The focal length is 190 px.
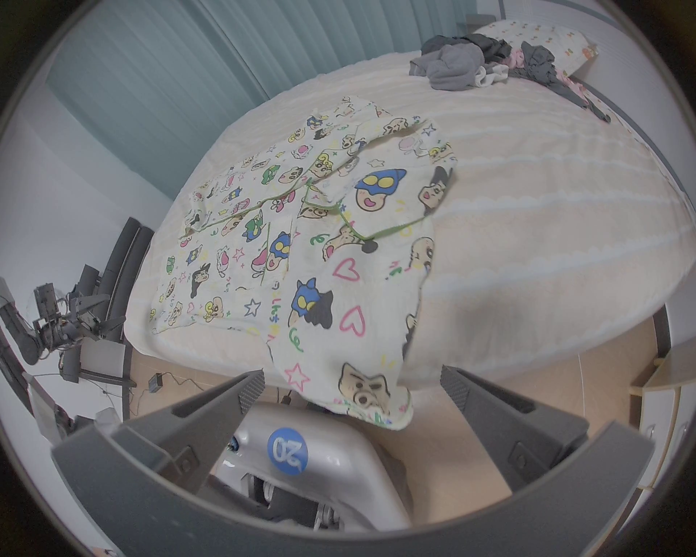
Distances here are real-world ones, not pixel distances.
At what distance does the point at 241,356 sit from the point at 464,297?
24.4 centimetres

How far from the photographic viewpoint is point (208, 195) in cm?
42.4

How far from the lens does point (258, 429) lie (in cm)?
32.1

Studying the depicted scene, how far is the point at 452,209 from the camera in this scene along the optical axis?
0.168 metres

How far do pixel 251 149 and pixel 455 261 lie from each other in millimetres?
622

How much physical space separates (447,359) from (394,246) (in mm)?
105

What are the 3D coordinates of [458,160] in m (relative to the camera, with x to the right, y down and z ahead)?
(0.141, -0.152, 0.194)

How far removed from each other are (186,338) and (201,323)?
0.056 meters

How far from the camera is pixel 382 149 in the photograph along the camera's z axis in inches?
9.01

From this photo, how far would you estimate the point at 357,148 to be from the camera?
9.67 inches

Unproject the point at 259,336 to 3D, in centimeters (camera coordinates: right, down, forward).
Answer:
(-9.9, 6.3, 19.2)

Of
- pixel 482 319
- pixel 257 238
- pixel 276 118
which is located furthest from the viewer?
pixel 276 118

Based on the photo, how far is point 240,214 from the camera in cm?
29.7

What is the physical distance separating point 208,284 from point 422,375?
310mm

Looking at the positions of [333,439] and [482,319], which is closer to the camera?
[482,319]

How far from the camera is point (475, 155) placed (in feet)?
0.617

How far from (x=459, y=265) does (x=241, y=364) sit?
0.260 metres

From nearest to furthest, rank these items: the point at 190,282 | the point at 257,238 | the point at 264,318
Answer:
1. the point at 264,318
2. the point at 257,238
3. the point at 190,282

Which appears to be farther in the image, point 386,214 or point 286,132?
point 286,132

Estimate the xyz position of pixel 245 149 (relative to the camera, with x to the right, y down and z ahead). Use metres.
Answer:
(-0.328, -0.417, 0.485)

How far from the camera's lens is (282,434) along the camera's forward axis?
11.91 inches

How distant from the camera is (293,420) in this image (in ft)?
1.062
